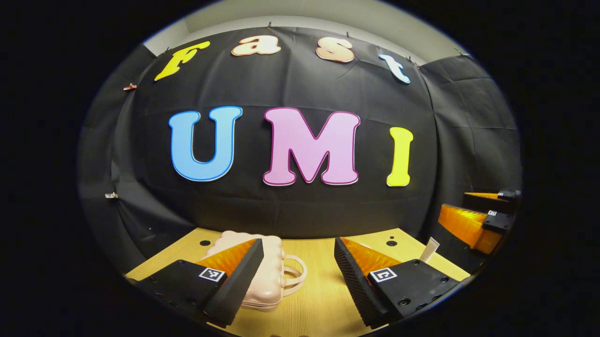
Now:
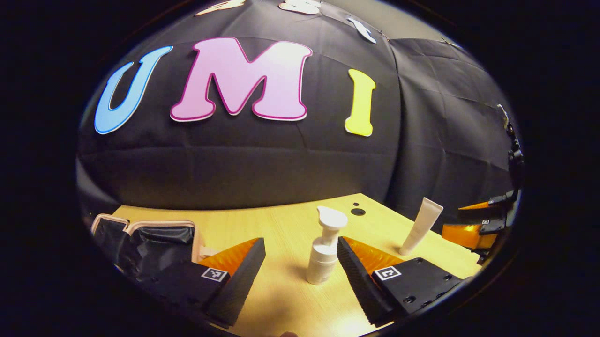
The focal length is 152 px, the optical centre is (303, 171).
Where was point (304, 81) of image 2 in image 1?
[356, 151]
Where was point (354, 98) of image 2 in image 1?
[395, 156]
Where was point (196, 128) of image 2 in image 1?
[282, 189]
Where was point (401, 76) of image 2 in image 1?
[436, 114]
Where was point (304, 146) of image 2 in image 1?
[356, 199]
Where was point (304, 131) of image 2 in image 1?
[356, 189]
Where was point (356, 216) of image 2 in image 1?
[389, 246]
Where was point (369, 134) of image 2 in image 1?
[407, 183]
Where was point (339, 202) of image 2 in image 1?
[379, 236]
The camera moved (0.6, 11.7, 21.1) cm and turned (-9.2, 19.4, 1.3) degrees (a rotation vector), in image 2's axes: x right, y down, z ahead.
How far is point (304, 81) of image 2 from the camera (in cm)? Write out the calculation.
In image 1: (356, 151)
Lens distortion: too large to triangulate
Depth ≈ 37.6 cm
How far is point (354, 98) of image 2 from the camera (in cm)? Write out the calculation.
In image 1: (395, 156)
Lens distortion: too large to triangulate
Depth ≈ 48.5 cm
